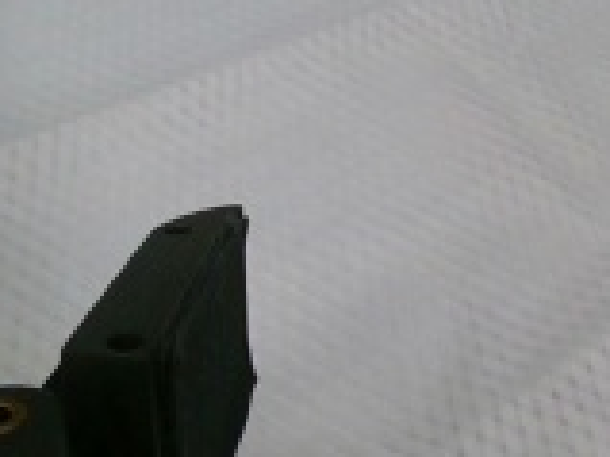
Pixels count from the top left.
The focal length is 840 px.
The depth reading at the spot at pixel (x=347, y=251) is 0.255 meters.
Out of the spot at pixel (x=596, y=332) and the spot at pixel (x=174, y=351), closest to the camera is the spot at pixel (x=174, y=351).
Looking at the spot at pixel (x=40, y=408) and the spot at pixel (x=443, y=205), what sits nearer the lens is the spot at pixel (x=40, y=408).
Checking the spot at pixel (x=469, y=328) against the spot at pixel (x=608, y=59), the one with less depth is the spot at pixel (x=469, y=328).
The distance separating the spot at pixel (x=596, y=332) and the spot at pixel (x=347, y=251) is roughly 0.079 meters.
